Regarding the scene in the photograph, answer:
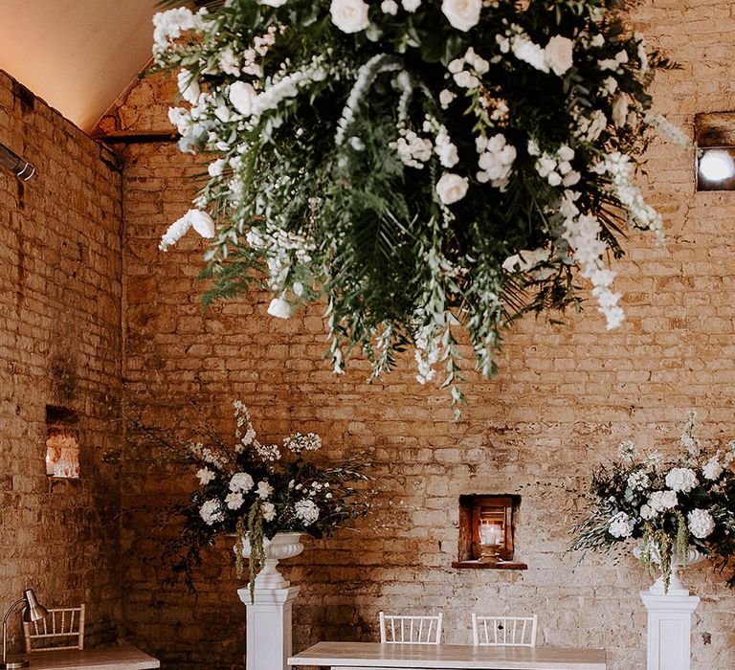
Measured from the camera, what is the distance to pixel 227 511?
20.7 ft

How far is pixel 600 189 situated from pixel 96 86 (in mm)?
5901

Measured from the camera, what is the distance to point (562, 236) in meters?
1.88

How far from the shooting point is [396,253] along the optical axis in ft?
5.97

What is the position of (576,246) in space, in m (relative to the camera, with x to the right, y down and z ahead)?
(0.38, -0.16, 1.87)

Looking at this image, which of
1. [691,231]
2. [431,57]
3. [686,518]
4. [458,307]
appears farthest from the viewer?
[691,231]

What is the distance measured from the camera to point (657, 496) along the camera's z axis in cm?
589

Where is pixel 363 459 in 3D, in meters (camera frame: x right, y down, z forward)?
(-0.03, 0.88, 7.30)

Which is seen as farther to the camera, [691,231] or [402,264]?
[691,231]

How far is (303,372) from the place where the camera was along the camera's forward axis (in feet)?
24.3

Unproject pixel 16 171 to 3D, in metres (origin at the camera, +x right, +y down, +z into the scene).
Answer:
(-1.81, -0.84, 5.36)

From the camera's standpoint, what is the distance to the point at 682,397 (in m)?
7.07

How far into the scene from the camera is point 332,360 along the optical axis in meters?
2.04

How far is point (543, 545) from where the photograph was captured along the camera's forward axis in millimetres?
7051

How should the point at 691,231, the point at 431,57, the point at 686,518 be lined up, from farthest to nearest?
the point at 691,231 → the point at 686,518 → the point at 431,57

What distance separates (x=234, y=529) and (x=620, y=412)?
8.95 feet

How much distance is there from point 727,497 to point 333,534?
2.68 metres

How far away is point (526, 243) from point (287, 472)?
4.80 meters

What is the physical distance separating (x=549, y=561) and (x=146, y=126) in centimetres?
424

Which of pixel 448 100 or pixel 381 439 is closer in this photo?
pixel 448 100

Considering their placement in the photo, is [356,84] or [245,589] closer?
[356,84]

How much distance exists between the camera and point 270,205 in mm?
1974

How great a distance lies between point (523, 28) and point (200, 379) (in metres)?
5.95
